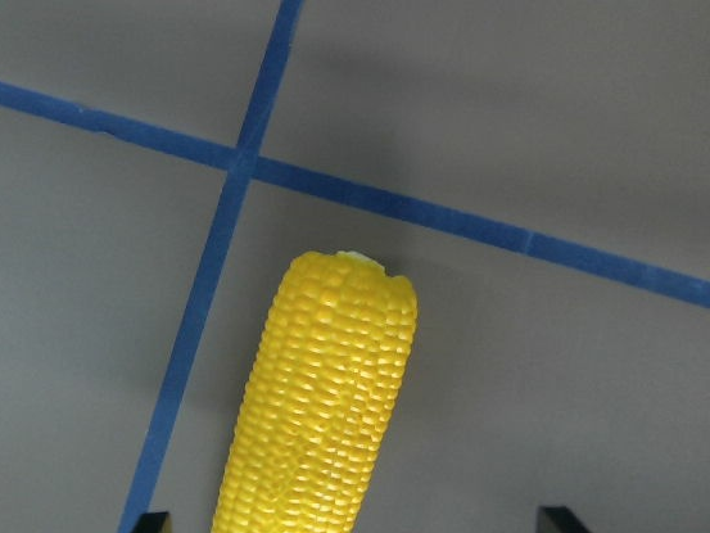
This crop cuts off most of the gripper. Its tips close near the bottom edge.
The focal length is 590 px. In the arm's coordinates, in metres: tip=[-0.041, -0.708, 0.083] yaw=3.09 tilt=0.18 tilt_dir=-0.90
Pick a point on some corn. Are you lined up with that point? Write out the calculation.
Corn: at (338, 337)
Spot straight below the gripper: (353, 488)
Offset right in the image ≈ -0.005 m
Offset up in the image ≈ 0.050 m
Image right, in the arm's axes = (cos(yaw), sin(yaw)) = (cos(3.09), sin(3.09)) = (-0.999, 0.052)
Image up, in the arm's axes = (-sin(yaw), cos(yaw)) = (-0.052, -0.999)
Move = offset right × image right + offset up × image up = -0.005 × (-0.999, 0.052) + 0.050 × (-0.052, -0.999) = (0.002, -0.050) m
Target = tip + move = (-0.041, -0.708) + (0.002, -0.050) = (-0.039, -0.758) m
Length of the move = √(0.002² + (-0.050)²) = 0.050 m
Lined up (within 0.02 m)? 0.050 ≥ 0.02, so no
